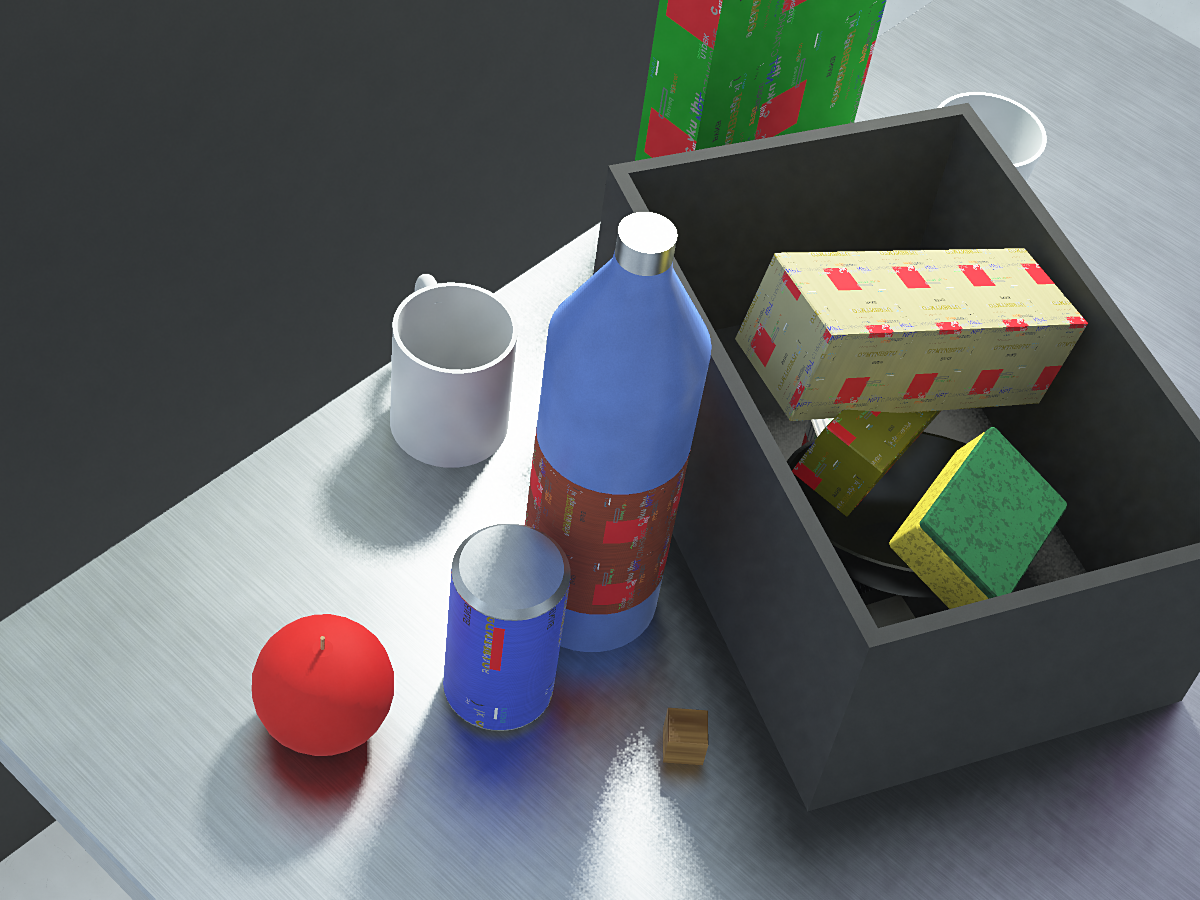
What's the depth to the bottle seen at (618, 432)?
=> Close to 99.8 cm.
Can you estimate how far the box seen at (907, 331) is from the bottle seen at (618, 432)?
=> They're about 19.8 cm apart.
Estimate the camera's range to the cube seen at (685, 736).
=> Close to 109.6 cm.
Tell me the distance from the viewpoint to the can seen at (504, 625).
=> Close to 102.6 cm.
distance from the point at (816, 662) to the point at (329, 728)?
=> 27.1 cm
